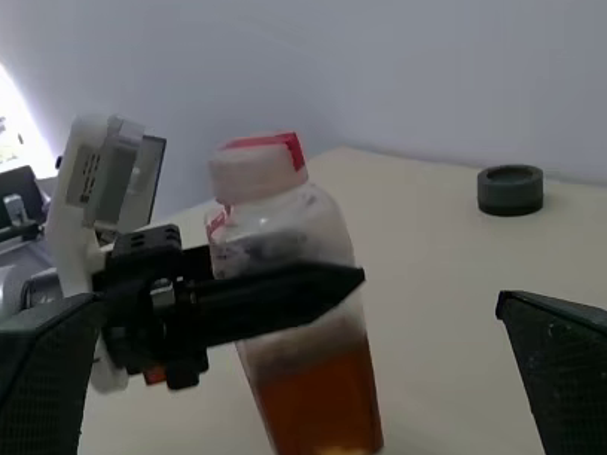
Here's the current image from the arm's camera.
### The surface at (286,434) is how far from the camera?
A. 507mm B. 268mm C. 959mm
B. 268mm

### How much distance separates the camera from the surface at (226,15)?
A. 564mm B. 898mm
B. 898mm

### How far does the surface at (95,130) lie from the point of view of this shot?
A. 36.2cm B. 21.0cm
B. 21.0cm

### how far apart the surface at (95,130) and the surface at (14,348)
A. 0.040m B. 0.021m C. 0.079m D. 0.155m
D. 0.155m

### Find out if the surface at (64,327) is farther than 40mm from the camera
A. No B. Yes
B. Yes

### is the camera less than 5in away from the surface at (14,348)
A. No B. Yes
B. Yes

